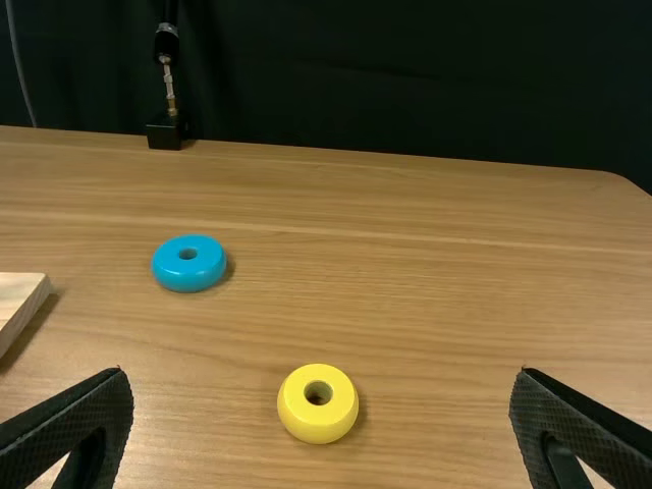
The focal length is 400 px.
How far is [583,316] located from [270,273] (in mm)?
276

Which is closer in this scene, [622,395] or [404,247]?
[622,395]

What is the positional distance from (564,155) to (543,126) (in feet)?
0.233

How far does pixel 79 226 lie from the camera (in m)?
0.397

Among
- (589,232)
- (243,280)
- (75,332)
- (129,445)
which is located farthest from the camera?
(589,232)

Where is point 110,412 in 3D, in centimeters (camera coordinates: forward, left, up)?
(8.6, 4.6, -3.7)

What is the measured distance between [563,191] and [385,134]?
0.295 m

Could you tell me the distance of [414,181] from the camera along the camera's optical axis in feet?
1.754

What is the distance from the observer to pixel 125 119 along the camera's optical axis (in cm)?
70.7

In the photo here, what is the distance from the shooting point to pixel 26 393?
0.246 m

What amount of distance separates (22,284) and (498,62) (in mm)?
683

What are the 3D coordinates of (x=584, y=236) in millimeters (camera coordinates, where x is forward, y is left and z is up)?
(449, -303, 11)

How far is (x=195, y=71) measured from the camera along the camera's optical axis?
66.3 cm

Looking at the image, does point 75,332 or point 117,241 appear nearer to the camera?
point 75,332

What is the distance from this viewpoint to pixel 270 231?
0.414 meters

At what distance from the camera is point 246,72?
658 mm

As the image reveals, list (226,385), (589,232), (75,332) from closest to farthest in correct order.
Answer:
1. (226,385)
2. (75,332)
3. (589,232)

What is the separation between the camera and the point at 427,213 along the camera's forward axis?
1.534 feet

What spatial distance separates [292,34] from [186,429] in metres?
0.592

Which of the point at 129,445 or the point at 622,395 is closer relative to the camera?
the point at 129,445

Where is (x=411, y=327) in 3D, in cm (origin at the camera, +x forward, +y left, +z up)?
(31.6, -7.3, -6.5)

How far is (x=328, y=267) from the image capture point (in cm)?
37.1

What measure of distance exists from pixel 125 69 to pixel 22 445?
73.7 cm
